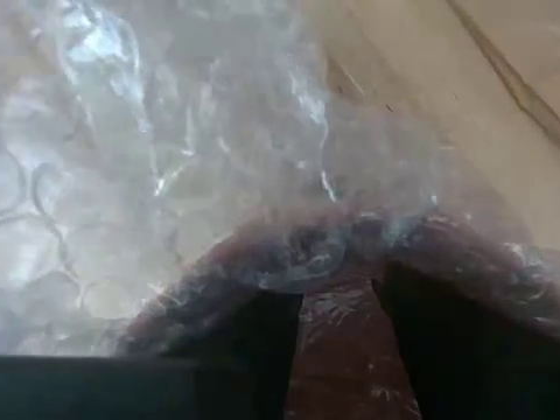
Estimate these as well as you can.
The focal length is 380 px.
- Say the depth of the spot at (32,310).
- Its depth is about 17.1cm.
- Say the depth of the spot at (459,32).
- Its depth is about 14.5cm.
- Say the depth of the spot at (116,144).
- Its depth is about 16.4cm.
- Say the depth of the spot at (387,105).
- Its depth is about 15.1cm.
